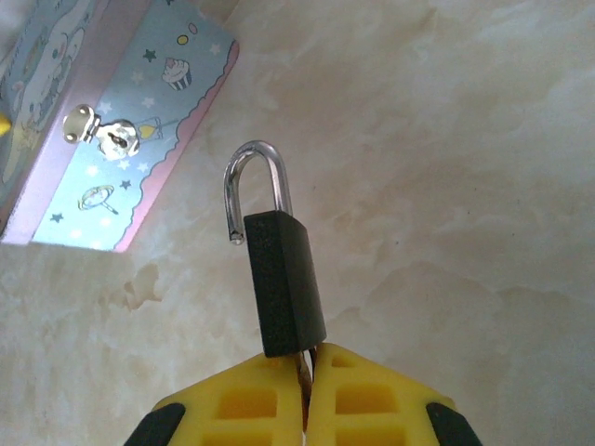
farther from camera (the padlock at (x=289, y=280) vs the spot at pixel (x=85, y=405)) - the spot at pixel (x=85, y=405)
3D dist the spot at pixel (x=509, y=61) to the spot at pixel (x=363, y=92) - 0.06 m
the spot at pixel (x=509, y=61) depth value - 0.13 m
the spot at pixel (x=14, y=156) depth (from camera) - 0.21 m
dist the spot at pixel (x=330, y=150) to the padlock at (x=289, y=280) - 0.11 m
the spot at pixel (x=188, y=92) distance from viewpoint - 0.22 m
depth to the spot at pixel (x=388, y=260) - 0.14 m
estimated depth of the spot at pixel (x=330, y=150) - 0.17 m
